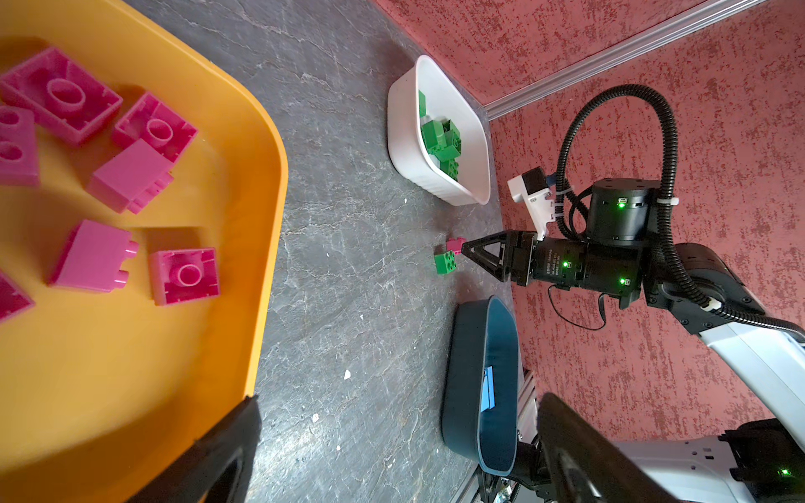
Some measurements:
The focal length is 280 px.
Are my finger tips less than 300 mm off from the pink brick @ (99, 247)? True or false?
true
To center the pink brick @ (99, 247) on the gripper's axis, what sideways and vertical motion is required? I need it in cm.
left by 15.3 cm; up by 2.4 cm
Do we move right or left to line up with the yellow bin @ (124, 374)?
left
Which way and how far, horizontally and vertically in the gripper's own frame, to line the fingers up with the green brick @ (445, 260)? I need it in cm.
right by 8.2 cm; down by 13.8 cm
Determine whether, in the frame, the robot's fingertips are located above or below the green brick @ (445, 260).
below
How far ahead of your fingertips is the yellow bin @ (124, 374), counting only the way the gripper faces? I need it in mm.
60 mm
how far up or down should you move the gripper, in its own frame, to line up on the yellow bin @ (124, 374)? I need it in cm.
down by 5.1 cm
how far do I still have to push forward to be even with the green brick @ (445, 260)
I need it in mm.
349 mm
